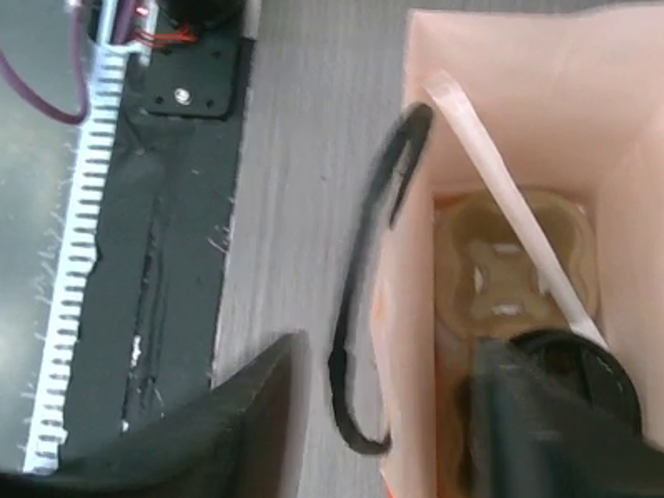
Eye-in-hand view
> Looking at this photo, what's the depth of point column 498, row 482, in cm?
approximately 11.8 centimeters
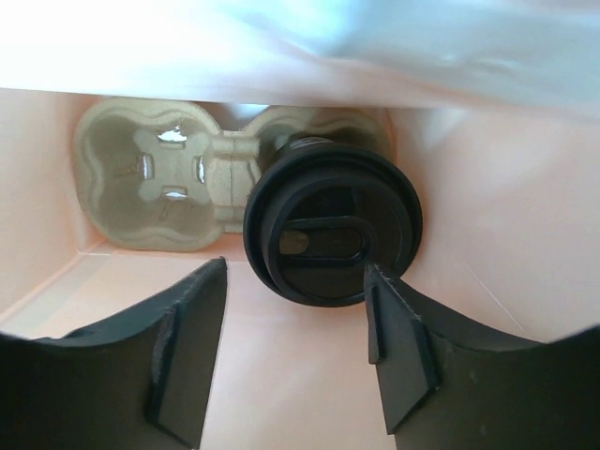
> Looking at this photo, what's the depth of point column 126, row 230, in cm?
approximately 25.9 centimeters
